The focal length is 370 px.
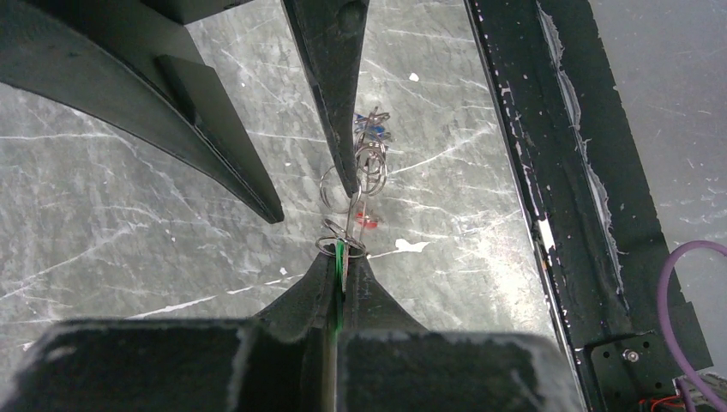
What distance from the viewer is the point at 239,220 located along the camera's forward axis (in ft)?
1.276

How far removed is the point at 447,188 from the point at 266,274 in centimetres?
20.8

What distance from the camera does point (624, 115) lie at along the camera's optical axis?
1.239 ft

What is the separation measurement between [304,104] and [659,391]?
1.508ft

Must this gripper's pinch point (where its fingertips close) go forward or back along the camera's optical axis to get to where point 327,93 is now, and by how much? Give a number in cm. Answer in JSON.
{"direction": "back", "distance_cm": 4.4}

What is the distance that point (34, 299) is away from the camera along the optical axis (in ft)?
1.284

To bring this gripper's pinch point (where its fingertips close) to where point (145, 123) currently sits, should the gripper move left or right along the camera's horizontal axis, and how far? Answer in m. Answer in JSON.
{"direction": "left", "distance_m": 0.047}

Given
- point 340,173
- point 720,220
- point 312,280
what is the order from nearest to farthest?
1. point 312,280
2. point 340,173
3. point 720,220

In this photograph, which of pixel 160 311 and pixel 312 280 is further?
pixel 160 311

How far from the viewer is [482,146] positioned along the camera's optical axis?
38.5 centimetres

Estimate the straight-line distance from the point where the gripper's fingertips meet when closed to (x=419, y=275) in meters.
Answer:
0.246

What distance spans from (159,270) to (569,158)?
446 millimetres

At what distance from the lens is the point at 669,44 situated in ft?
1.251

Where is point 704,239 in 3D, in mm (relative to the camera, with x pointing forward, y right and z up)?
(371, 347, -31)

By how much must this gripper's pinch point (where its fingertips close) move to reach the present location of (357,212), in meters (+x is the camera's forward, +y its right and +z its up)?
(0.234, 0.001, 0.013)

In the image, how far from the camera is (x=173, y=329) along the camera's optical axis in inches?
1.32

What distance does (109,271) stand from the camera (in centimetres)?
39.0

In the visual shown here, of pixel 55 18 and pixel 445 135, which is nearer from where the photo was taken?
pixel 55 18

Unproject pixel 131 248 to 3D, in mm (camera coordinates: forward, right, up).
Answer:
(391, -246, -43)

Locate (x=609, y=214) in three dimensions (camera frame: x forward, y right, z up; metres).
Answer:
(0.372, 0.251, -0.006)

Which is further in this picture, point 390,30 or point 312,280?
point 390,30

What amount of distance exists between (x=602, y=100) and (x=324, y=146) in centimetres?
29.2

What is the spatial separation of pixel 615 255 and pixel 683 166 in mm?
117

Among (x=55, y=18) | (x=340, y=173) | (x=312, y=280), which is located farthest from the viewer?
(x=340, y=173)

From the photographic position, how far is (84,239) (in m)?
0.393

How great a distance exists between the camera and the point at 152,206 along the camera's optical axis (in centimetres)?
39.2
